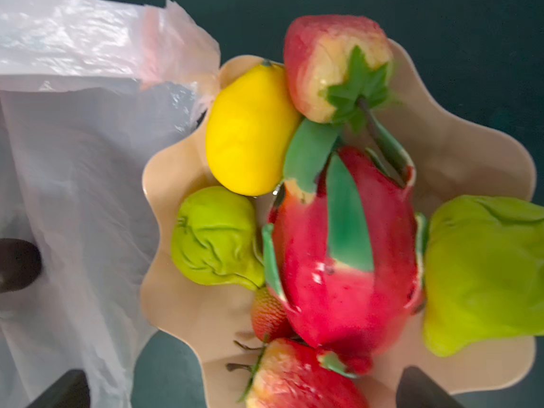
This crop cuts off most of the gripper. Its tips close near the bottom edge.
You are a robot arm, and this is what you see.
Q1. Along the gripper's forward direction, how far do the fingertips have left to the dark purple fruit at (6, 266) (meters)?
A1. Roughly 0.21 m ahead of the tips.

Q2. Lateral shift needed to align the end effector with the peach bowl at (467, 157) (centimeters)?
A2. I'd say 14 cm to the right.

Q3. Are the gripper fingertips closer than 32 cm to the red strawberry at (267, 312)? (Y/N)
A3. Y

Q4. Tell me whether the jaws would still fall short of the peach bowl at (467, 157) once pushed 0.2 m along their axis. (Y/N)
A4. N

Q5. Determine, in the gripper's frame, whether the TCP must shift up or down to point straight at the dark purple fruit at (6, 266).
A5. Move the gripper down.

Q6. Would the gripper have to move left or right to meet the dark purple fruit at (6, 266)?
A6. Left, as far as I can tell.

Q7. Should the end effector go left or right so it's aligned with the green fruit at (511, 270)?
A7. Right, as far as I can tell.

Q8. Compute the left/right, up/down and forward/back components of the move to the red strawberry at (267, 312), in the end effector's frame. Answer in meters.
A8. Shift 0.02 m to the right, 0.08 m down and 0.11 m forward.

